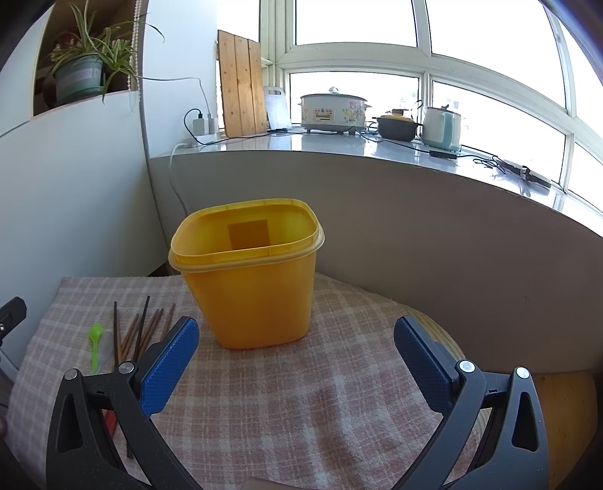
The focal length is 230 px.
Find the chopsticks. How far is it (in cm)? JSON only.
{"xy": [144, 331], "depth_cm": 25.3}
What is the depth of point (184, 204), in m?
0.492
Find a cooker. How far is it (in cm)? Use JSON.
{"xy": [333, 109], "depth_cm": 66.8}
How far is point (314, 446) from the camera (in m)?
0.149
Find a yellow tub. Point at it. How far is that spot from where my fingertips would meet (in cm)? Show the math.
Where the fingertips would meet: at (299, 315), depth ≈ 12.9 cm
Yellow tub: at (248, 279), depth ≈ 18.2 cm
Ahead = object depth - fingertip depth = 18.2 - 12.9 = 5.3 cm
Right of the fingertips ≈ -4.0 cm
Down from the fingertips ≈ -1.4 cm
Total distance = √(ahead² + right² + down²) = √(5.3² + (-4.0)² + (-1.4)²) = 6.8 cm
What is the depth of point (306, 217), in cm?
24.3
